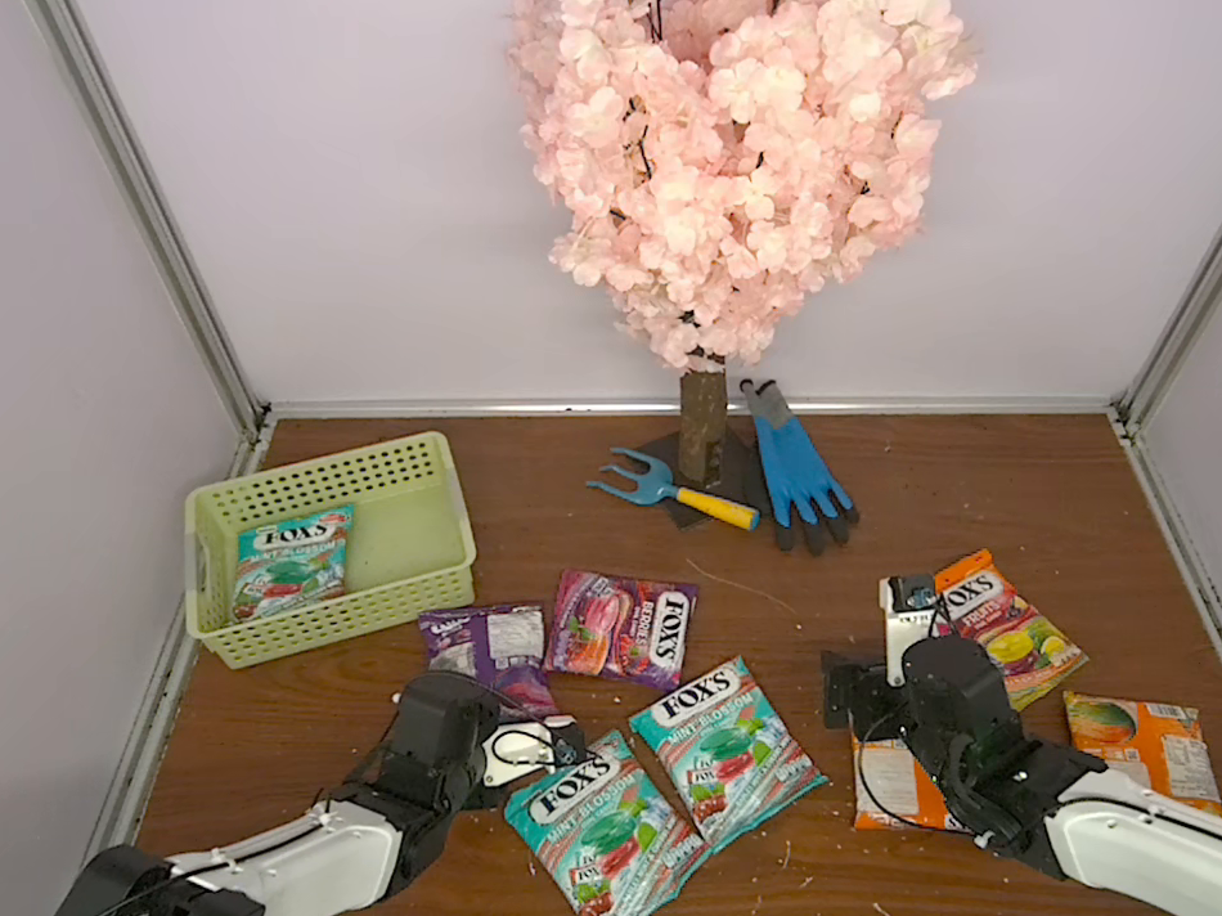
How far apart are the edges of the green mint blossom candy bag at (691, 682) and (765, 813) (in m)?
0.14
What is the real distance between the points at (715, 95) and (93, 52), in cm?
63.3
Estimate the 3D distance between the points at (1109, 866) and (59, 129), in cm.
109.0
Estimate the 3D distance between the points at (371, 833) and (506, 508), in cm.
54.9
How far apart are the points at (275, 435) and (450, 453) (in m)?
0.31
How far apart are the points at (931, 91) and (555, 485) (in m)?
0.62
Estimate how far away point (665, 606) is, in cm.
101.1
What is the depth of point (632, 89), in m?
0.66
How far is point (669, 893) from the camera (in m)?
0.83
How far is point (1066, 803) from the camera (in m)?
0.60
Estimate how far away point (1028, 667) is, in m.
0.97
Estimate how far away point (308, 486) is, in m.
1.10
